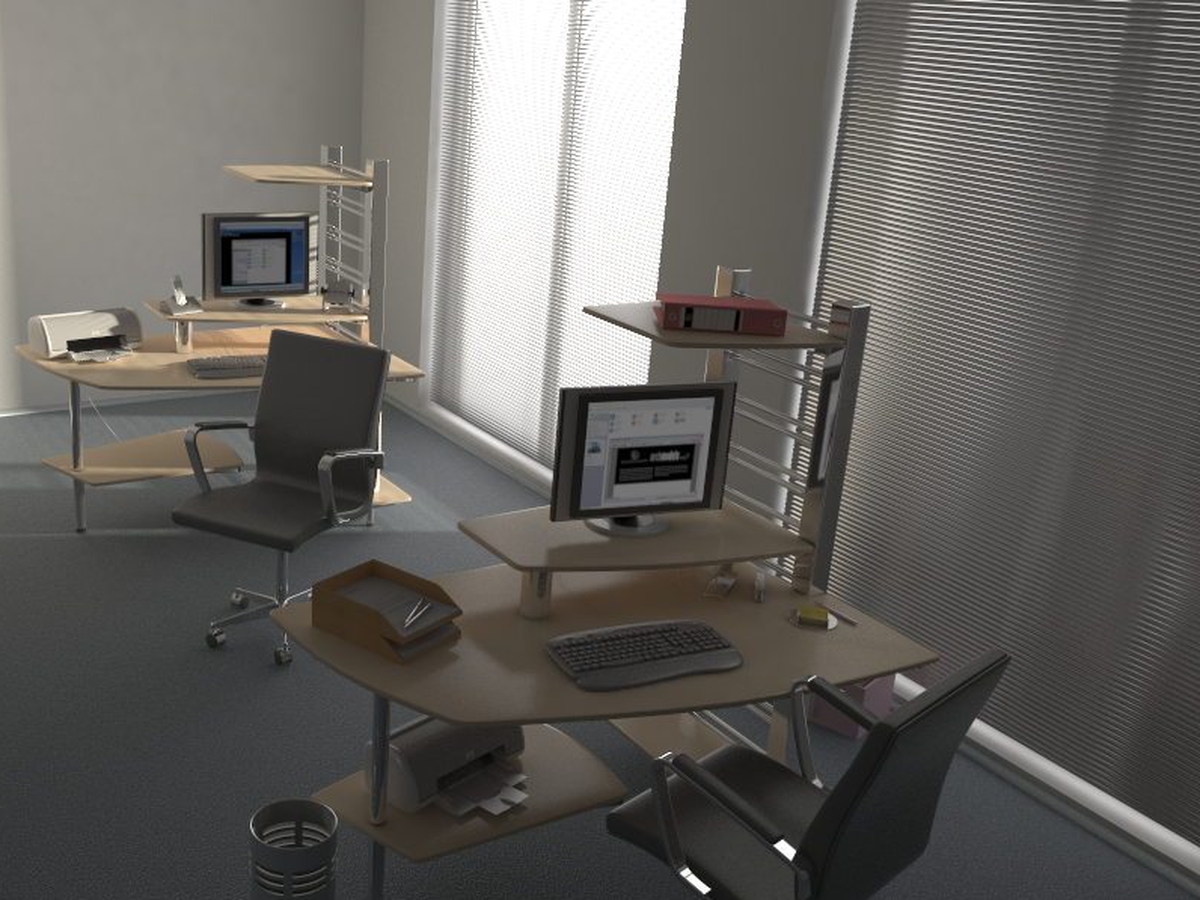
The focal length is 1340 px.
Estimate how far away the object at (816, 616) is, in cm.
361.4
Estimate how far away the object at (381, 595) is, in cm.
337.1
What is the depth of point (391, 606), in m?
3.37
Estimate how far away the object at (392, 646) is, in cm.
339.0
